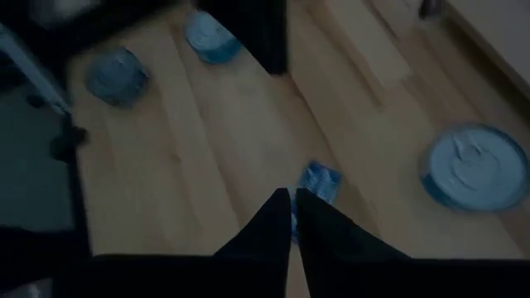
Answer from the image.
### Along the gripper's pointing direction, would the silver-lidded can at 474,165 lie beyond a 280 mm advance?
nope

### State whether the silver-lidded can at 474,165 appears left or right of the gripper.
The silver-lidded can at 474,165 is positioned to the gripper's right.

